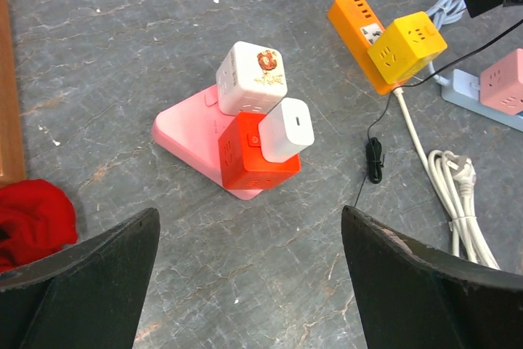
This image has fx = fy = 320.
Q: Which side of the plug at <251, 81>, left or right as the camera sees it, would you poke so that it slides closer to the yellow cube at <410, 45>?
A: left
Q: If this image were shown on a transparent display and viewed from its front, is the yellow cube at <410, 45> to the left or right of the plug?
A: right
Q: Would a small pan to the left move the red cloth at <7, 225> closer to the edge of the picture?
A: no
